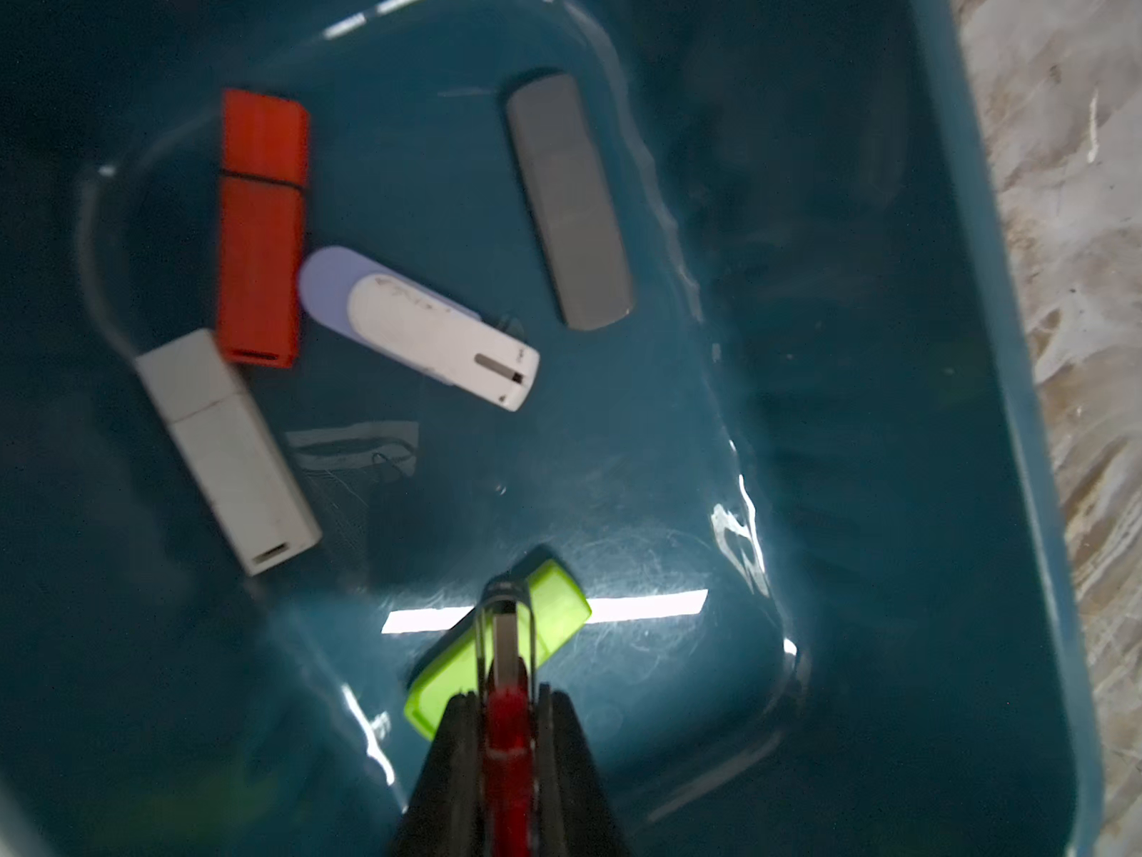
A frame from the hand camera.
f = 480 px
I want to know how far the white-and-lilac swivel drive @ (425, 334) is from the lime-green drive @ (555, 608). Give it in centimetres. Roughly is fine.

approximately 8 cm

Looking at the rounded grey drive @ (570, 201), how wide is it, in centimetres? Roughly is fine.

approximately 2 cm

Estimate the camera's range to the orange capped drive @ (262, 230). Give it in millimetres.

approximately 107 mm

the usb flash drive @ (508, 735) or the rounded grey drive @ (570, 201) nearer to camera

the usb flash drive

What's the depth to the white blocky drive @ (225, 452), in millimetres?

approximately 115 mm

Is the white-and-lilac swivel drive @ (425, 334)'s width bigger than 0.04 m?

no

